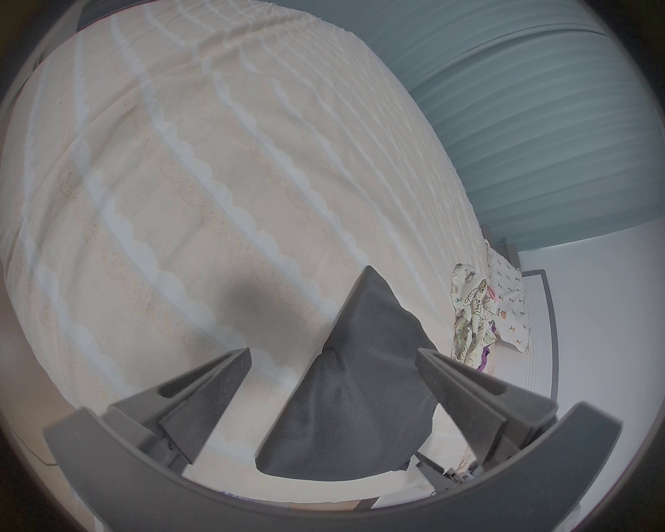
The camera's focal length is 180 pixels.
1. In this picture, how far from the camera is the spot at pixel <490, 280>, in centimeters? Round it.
90
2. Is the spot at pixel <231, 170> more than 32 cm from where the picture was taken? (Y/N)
N
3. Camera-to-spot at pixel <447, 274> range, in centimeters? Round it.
41
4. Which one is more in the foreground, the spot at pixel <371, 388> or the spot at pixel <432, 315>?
spot at pixel <371, 388>
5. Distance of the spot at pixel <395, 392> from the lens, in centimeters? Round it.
19
